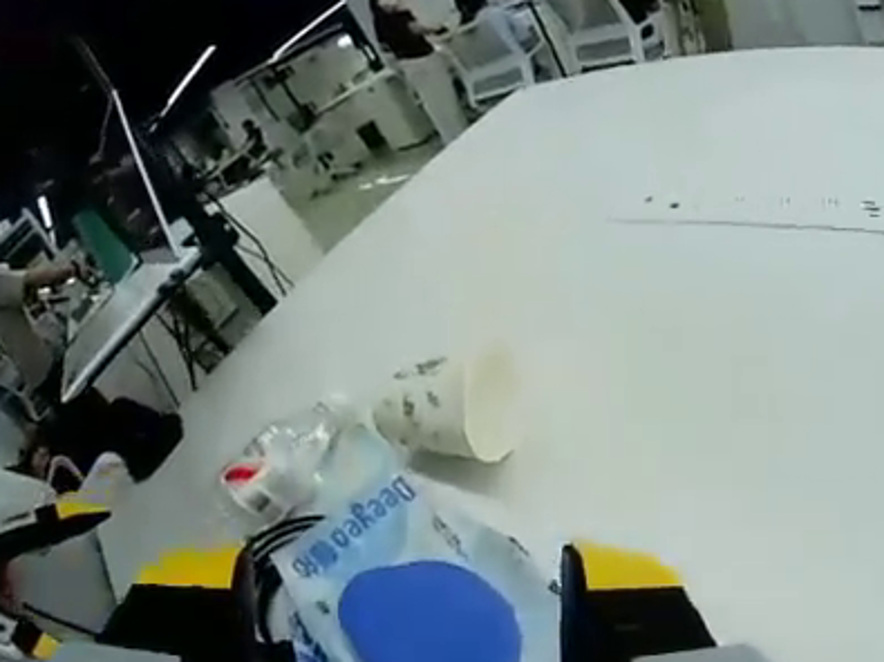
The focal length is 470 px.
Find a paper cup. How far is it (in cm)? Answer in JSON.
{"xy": [446, 405], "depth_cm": 26.3}
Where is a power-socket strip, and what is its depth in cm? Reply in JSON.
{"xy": [674, 206], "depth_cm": 37.3}
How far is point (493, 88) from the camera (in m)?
2.623
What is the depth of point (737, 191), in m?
0.339
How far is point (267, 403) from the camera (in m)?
0.491
